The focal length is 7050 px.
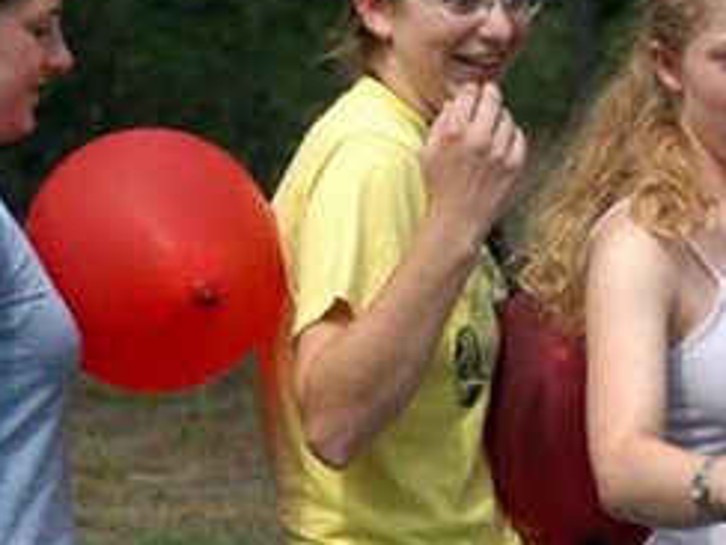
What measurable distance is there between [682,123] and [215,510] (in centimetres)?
1930

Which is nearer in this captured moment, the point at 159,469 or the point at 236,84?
the point at 159,469

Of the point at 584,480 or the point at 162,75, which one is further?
the point at 162,75

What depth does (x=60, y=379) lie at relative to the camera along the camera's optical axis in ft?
25.9

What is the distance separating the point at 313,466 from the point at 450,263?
615 millimetres

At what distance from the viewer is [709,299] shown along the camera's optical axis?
8202 mm

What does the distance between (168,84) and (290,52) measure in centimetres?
203

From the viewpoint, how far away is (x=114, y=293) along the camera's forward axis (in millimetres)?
8403

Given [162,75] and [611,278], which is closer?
[611,278]

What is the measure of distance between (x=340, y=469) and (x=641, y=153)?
579mm

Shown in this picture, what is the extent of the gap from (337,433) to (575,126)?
1.01m

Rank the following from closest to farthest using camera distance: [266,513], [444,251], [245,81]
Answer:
[444,251], [266,513], [245,81]

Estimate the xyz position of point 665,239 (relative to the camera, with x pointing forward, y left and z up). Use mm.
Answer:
(8118, -348, 38)

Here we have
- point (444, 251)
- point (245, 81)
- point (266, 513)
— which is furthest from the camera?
point (245, 81)

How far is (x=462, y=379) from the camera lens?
27.3 ft

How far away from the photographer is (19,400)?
7.80 metres

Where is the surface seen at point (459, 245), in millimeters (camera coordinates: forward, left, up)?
(7799, -107, 30)

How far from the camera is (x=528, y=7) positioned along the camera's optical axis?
28.1ft

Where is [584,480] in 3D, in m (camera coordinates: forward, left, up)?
(8.25, -0.26, -0.24)

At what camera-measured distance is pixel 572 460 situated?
27.0ft

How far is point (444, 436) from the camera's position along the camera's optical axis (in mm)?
8307

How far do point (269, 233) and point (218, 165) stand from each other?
225 millimetres

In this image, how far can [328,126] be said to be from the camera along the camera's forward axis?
8428mm
